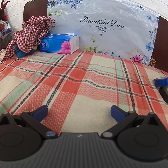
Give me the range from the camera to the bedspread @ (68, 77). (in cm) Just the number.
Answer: 20.6
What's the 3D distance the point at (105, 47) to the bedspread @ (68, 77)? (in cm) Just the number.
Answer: 23.8
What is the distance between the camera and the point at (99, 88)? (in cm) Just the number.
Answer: 19.1
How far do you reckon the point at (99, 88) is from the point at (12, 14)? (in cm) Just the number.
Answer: 62.2
